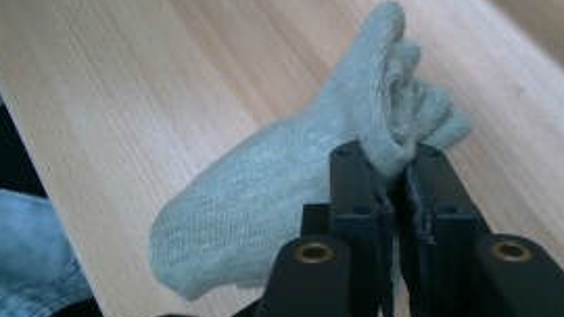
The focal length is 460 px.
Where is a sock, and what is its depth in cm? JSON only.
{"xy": [228, 222], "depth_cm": 10.1}
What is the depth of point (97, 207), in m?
0.168
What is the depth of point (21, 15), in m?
0.201
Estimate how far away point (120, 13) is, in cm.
19.1
